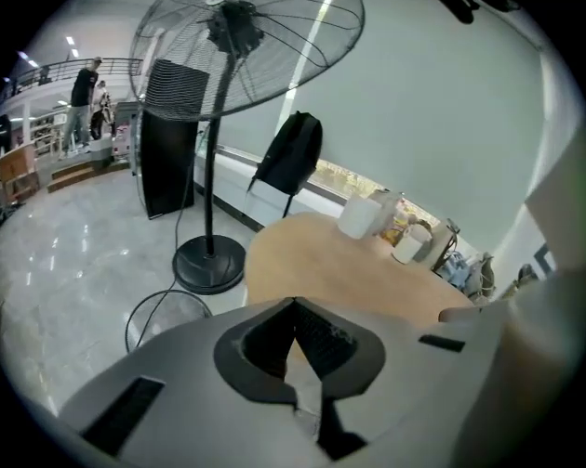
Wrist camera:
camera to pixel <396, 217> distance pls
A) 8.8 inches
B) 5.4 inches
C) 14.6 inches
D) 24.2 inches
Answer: D)
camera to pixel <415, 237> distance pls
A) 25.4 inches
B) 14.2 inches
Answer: B)
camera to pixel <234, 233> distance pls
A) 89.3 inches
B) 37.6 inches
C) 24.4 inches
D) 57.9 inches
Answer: B)
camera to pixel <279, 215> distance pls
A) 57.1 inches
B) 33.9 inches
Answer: B)
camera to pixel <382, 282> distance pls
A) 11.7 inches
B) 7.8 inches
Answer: A)
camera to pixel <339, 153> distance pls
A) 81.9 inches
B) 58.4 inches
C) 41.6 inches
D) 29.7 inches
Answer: D)
